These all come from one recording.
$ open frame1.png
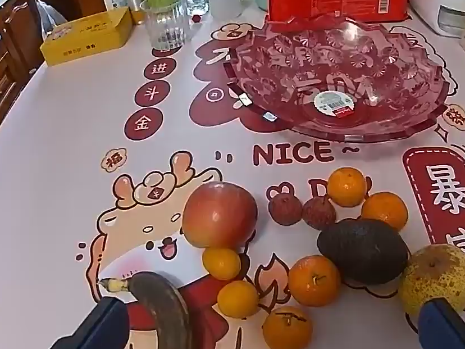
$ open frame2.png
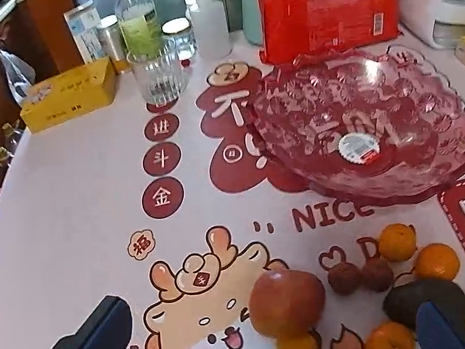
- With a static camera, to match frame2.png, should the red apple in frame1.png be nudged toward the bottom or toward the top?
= toward the bottom
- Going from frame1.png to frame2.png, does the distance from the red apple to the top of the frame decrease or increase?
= increase
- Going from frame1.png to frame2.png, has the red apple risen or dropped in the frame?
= dropped
